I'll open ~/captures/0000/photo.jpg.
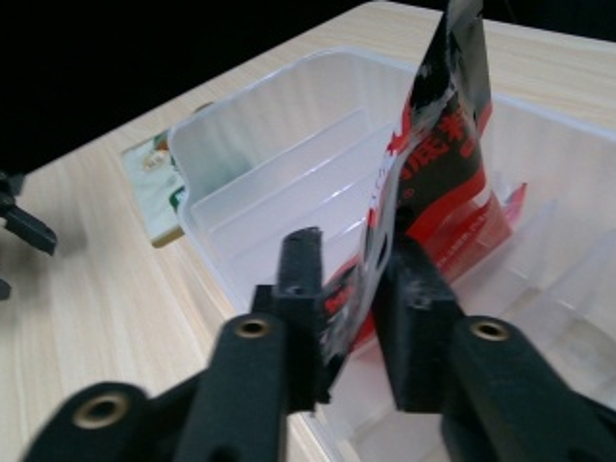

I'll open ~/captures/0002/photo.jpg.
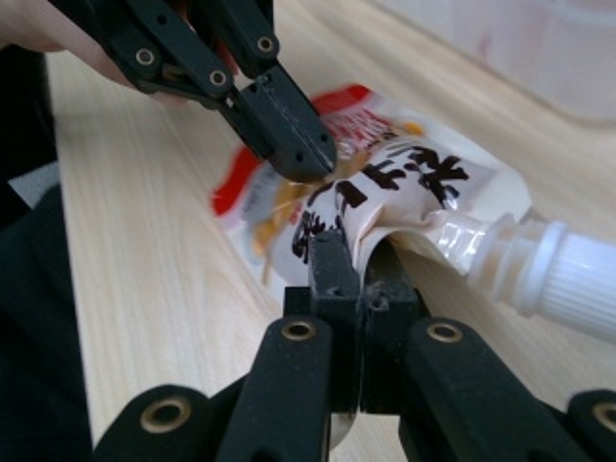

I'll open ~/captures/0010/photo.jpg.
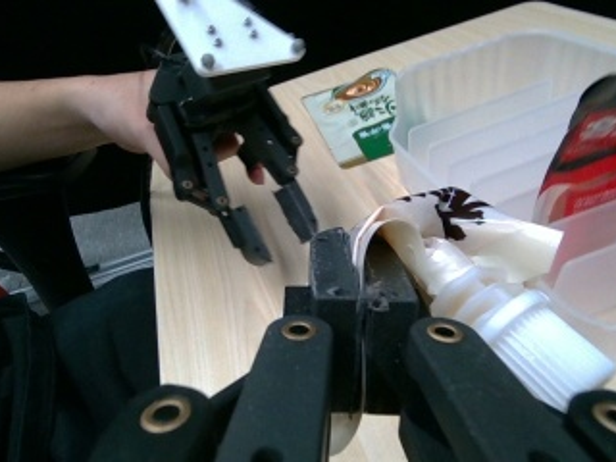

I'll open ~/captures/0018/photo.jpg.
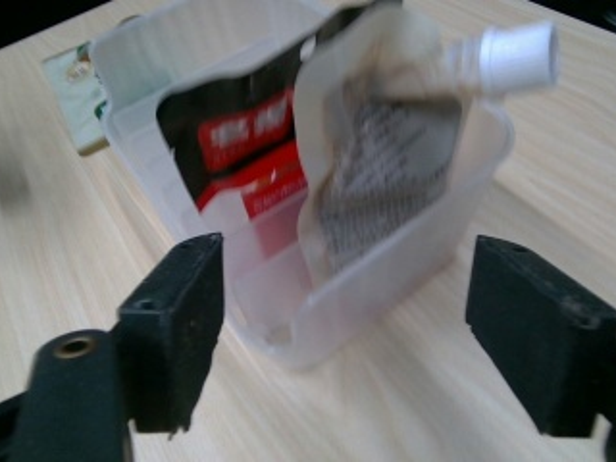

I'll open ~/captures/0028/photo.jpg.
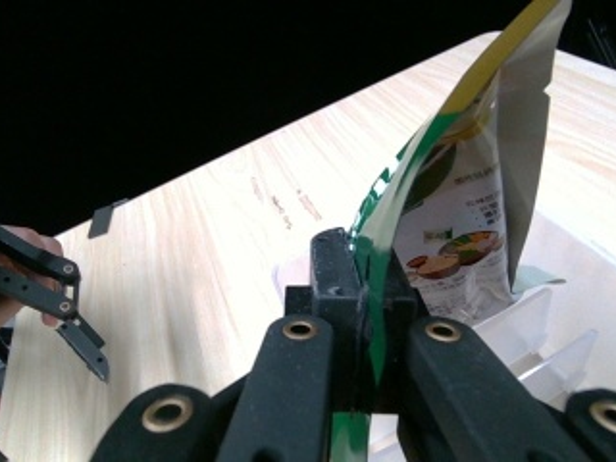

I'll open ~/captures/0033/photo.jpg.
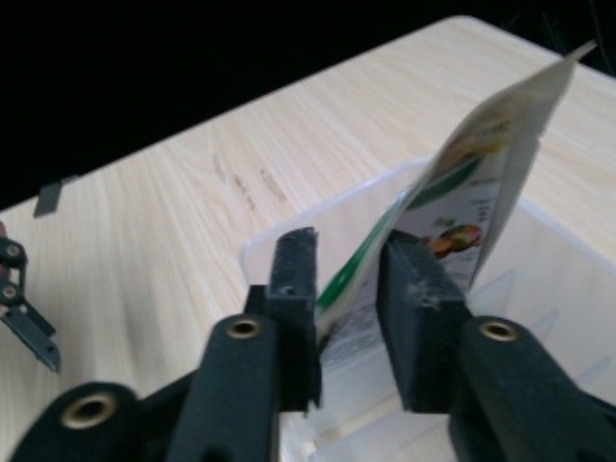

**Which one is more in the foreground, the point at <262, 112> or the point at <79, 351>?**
The point at <79, 351>

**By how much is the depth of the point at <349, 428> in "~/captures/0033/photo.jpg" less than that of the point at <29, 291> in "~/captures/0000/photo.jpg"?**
10.0cm

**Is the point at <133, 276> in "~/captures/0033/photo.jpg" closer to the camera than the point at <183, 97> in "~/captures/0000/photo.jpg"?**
Yes

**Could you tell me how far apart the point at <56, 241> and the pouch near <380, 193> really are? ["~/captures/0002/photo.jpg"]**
27.7cm

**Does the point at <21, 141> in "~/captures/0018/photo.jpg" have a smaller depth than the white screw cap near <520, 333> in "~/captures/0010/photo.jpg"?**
No

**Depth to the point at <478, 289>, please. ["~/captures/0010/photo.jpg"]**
9.0cm

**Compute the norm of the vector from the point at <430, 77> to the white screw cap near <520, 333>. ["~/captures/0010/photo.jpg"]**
29.7cm

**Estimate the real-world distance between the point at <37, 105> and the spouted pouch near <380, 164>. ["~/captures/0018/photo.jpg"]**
37.7cm

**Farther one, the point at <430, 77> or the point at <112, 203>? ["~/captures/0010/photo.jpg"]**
The point at <112, 203>

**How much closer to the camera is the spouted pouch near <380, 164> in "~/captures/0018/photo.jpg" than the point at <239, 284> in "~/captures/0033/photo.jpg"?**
13.9cm

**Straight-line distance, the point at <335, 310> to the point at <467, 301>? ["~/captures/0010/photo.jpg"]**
3.3cm

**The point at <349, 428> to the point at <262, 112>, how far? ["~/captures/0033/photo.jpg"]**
33.4cm

